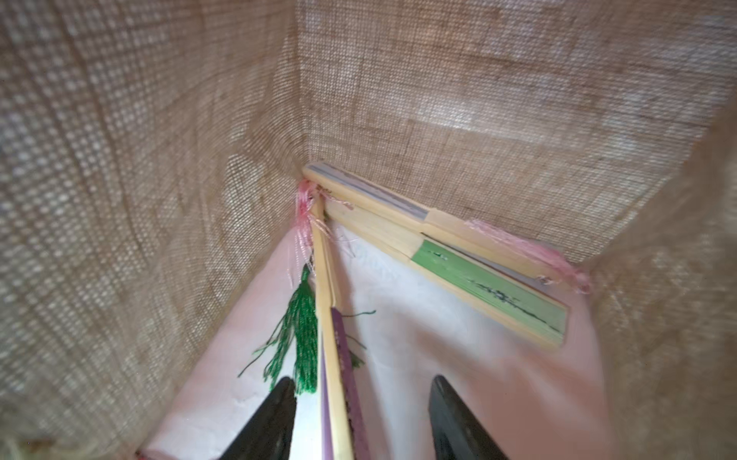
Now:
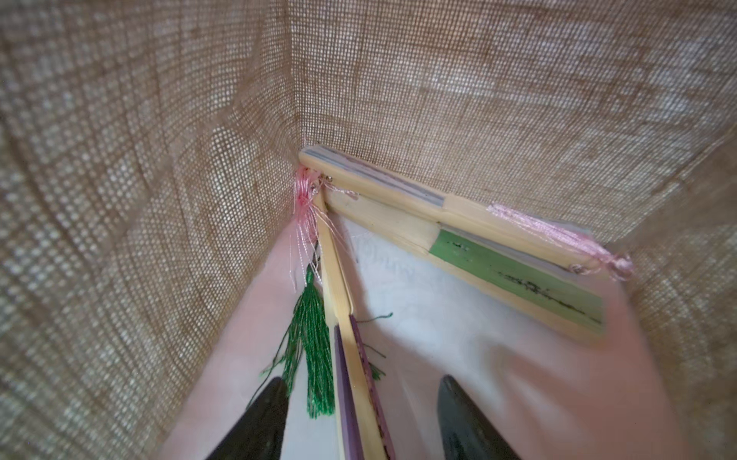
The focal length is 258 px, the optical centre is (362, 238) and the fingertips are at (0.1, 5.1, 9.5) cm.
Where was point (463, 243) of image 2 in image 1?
[442, 253]
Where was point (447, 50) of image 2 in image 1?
[431, 90]
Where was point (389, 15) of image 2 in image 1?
[382, 60]
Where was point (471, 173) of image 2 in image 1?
[455, 193]
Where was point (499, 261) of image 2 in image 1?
[473, 271]
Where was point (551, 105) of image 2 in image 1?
[520, 140]
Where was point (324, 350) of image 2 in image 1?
[312, 338]
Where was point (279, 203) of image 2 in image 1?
[282, 212]
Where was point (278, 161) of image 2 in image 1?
[282, 178]
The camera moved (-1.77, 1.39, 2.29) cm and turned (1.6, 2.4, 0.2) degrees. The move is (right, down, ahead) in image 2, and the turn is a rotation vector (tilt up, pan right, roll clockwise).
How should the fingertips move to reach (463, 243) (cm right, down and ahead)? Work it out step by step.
Same point in image 1: (442, 253)
Lens distortion: small
Without the rotation = (442, 253) rotated by (-1.6, -2.4, -0.2) degrees = (431, 260)
Disparity in x = 431 - 463 = -32 px
Pixels from centre = 431 - 362 = 69 px
Depth = (focal length × move right - pixels from centre × move ahead) / disparity = (258 × (-1.77) - 69 × 2.29) / (-32) = (-456.66 - 158.01) / (-32) = -614.67 / (-32) = 19.2 cm
Right of the camera = (x - centre x) × depth / focal length = (463 - 362) × 19.2 / 258 = 7.5 cm
Down from the camera = (y - centre y) × depth / focal length = (243 - 238) × 19.2 / 258 = 0.4 cm
From the fingertips = (right, down, depth) - fingertips = (7.5, 0.4, 19.2) - (0.1, 5.1, 9.5) = (7.4, -4.7, 9.7) cm
Between the fingers? no
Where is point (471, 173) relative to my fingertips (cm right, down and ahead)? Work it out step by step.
Same point in image 1: (455, 193)
Lens distortion: small
Without the rotation = (455, 193) rotated by (-1.6, -2.4, -0.2) degrees = (442, 201)
Disparity in x = 442 - 471 = -29 px
Pixels from centre = 442 - 362 = 80 px
Depth = (focal length × move right - pixels from centre × move ahead) / disparity = (258 × (-1.77) - 80 × 2.29) / (-29) = (-456.66 - 183.2) / (-29) = -639.86 / (-29) = 22.1 cm
Right of the camera ≈ 9.4 cm
Down from the camera ≈ -5.2 cm
From the fingertips = (right, down, depth) - fingertips = (9.4, -5.2, 22.1) - (0.1, 5.1, 9.5) = (9.3, -10.3, 12.6) cm
Between the fingers? no
